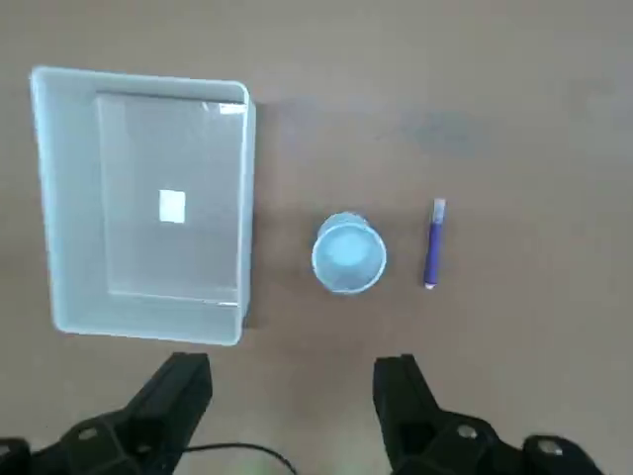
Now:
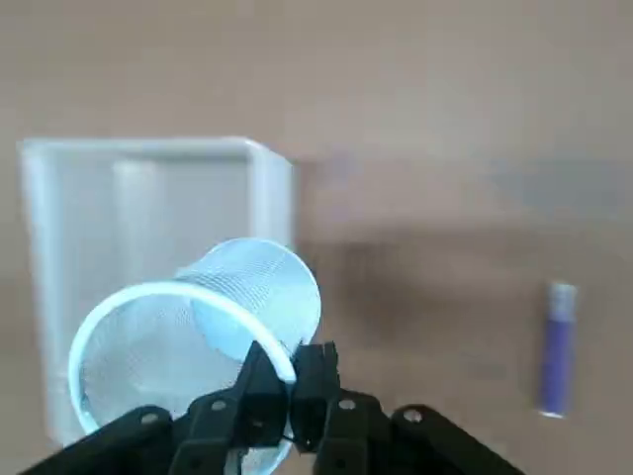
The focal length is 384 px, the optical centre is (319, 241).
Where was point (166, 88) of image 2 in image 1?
[151, 33]
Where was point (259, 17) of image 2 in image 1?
out of view
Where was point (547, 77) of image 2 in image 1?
[437, 61]
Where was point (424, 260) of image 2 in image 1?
[353, 184]
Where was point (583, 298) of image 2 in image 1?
[451, 210]
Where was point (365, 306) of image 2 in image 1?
[310, 217]
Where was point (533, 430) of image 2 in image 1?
[418, 300]
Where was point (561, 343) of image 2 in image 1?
[437, 240]
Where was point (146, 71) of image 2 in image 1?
[132, 15]
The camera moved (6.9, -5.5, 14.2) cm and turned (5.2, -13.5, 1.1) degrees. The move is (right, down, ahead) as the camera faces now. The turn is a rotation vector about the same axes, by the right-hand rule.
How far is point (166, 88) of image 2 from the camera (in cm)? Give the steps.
Same point in image 1: (151, 33)
Lens distortion: small
Without the rotation = (151, 33) rotated by (-5.2, 13.5, -1.1) degrees = (252, 91)
Shift in x = 252 - 166 = 86 px
Pixels from centre = 252 - 319 = -67 px
Depth = (focal length · move right - pixels from centre · move ahead) / shift = (384 · 6.9 - (-67) · 14.2) / 86 = (2649.6 - (-951.4)) / 86 = 3601 / 86 = 41.9 cm
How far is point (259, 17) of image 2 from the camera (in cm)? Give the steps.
Same point in image 1: out of view, so can't triangulate
Depth ≈ 38.8 cm
